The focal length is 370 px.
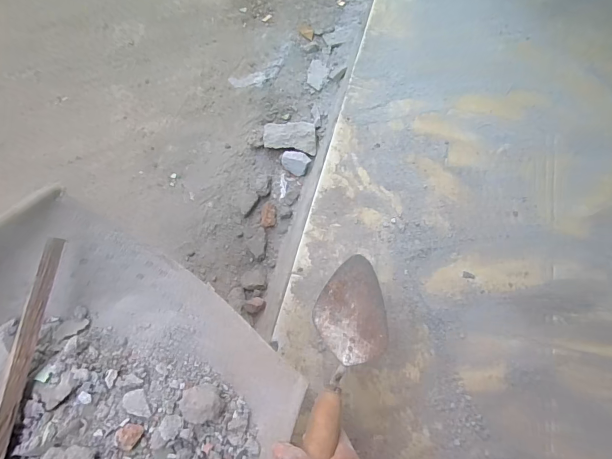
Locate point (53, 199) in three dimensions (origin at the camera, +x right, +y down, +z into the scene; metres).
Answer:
(-0.266, -0.031, 0.391)

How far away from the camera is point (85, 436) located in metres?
0.380

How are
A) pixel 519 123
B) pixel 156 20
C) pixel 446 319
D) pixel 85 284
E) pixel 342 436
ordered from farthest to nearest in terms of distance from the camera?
pixel 156 20 > pixel 519 123 > pixel 446 319 > pixel 85 284 > pixel 342 436

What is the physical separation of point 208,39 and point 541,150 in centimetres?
82.1

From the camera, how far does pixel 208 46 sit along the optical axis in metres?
0.963

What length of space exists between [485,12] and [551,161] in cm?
37.2

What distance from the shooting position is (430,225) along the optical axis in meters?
0.606

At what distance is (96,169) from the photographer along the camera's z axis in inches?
31.57

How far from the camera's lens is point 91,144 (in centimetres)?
83.3

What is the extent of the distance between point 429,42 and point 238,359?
2.346 ft

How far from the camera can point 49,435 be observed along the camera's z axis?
375 millimetres

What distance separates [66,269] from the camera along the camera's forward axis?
0.416 meters

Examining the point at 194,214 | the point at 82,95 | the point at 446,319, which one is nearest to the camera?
the point at 446,319

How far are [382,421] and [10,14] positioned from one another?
4.095 feet

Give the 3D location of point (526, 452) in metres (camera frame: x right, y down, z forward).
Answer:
(0.289, 0.292, 0.488)

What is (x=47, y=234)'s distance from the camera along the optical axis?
15.70 inches

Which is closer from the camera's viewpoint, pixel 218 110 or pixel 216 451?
pixel 216 451

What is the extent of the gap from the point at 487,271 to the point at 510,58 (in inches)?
18.04

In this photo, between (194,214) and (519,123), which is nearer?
(519,123)

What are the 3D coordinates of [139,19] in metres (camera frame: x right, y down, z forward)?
(-0.435, -0.550, 0.974)

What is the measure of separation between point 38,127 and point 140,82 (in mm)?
246

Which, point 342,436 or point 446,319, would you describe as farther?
point 446,319

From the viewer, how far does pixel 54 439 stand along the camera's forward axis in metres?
0.375
